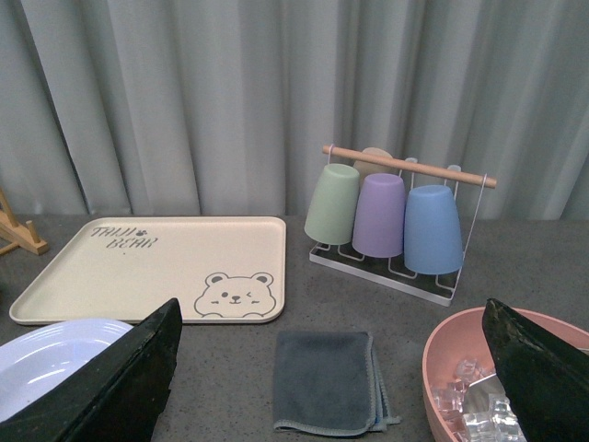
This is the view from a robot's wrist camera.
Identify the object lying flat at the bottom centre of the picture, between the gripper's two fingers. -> It is a folded dark grey cloth.
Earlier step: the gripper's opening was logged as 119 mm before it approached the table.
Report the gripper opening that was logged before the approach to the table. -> 119 mm
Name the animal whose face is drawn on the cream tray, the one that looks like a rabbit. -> It's a bear, not a rabbit.
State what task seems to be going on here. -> The gripper seems to be tidying or handling kitchenware on a tabletop, though the exact step isn't clear.
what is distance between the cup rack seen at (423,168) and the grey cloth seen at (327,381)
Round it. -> 30 cm or so.
